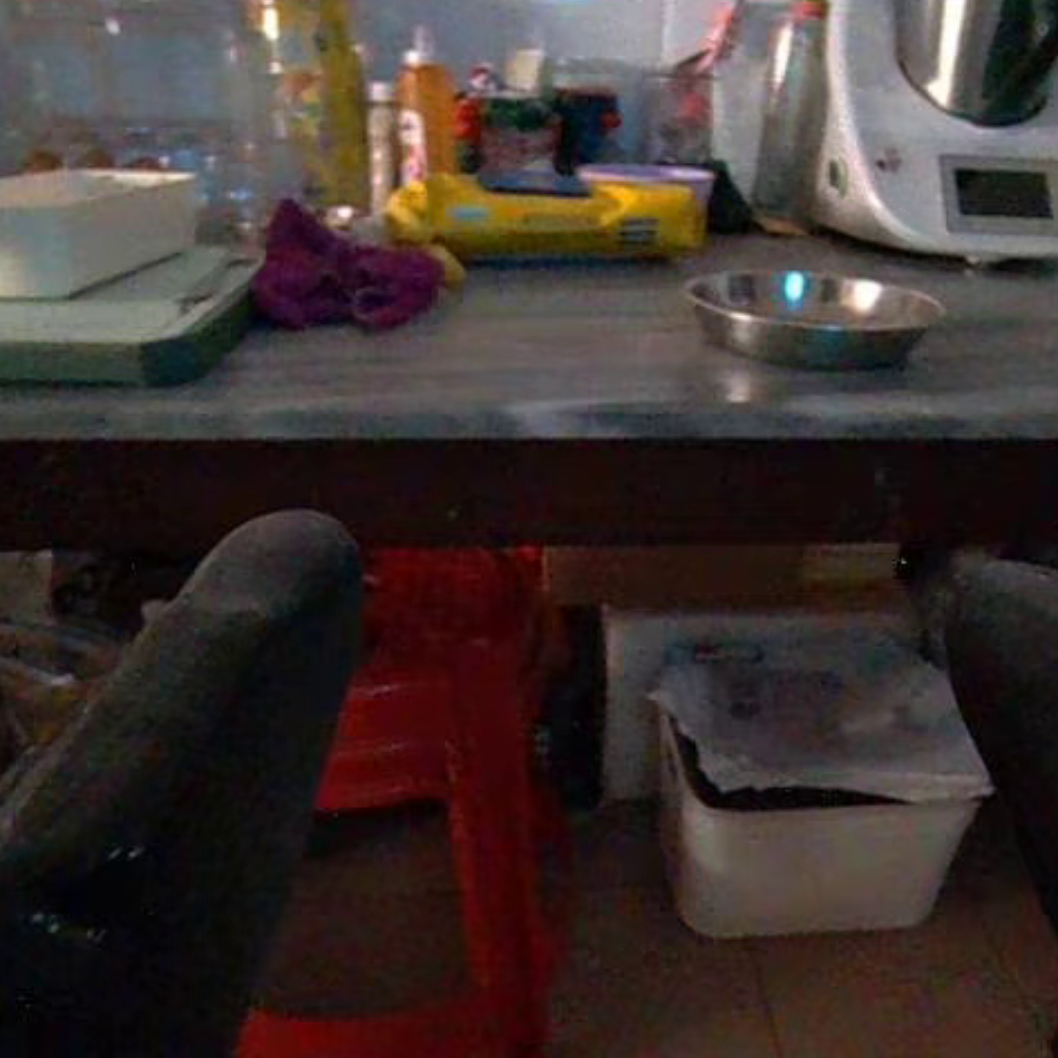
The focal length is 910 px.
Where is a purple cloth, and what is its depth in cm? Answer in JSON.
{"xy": [338, 282], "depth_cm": 57.9}
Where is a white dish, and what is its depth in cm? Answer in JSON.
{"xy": [41, 229], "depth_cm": 48.1}
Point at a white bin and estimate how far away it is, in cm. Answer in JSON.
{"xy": [824, 801], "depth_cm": 90.8}
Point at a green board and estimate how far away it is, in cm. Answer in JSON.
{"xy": [63, 345], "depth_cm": 43.3}
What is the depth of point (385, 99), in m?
0.864
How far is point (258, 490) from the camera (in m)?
0.442
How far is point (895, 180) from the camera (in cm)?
80.6
